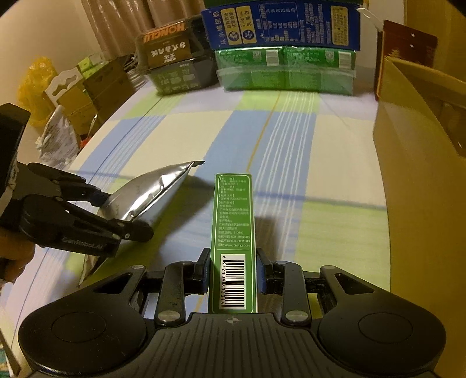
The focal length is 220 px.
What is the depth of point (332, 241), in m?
0.196
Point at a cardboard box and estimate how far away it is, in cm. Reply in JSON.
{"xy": [322, 24], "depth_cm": 24.5}
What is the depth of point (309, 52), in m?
0.294
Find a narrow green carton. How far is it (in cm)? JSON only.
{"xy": [233, 280], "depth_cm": 10.5}
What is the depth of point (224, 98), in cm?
40.3
